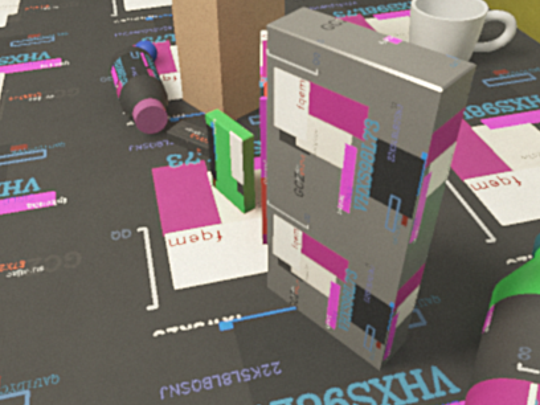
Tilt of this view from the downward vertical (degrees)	48
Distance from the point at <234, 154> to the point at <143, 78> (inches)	6.4
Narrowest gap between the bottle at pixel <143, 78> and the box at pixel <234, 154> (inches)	3.3
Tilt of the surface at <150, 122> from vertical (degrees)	0
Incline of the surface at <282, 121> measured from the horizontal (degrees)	90
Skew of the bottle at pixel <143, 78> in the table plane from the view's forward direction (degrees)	20
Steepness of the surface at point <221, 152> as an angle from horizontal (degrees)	90
